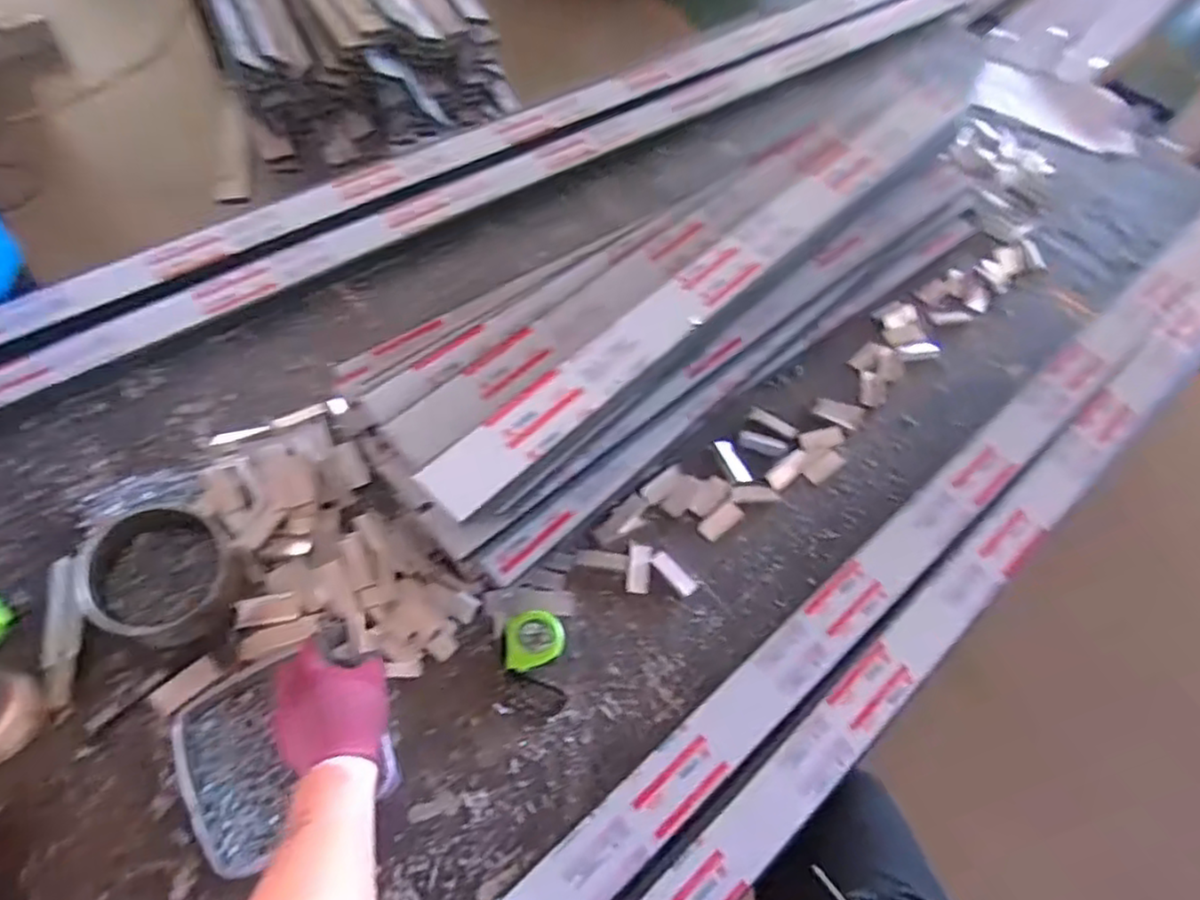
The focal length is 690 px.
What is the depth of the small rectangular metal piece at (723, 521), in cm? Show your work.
Endpoints: (701, 536), (738, 505)
Physical span ≈ 6.7 cm
Span in the image = √((738 − 701)² + (536 − 505)²) = 48 px
Distance = focal length × physical span / span in the image = 690 × 6.7 / 48 = 96.3 cm
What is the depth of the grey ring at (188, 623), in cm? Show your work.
Endpoints: (74, 577), (243, 577)
Physical span ≈ 19.8 cm
Span in the image = 243 − 74 = 169 px
Distance = focal length × physical span / span in the image = 690 × 19.8 / 169 = 80.8 cm
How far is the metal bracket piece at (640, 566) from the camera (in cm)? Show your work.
Endpoints: (640, 544), (636, 594)
Physical span ≈ 6.6 cm
Span in the image = √((640 − 636)² + (594 − 544)²) = 50 px
Distance = focal length × physical span / span in the image = 690 × 6.6 / 50 = 91.1 cm
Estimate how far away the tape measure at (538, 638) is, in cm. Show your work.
Endpoints: (532, 609), (531, 670)
Physical span ≈ 7.2 cm
Span in the image = √((532 − 531)² + (670 − 609)²) = 61 px
Distance = focal length × physical span / span in the image = 690 × 7.2 / 61 = 81.4 cm
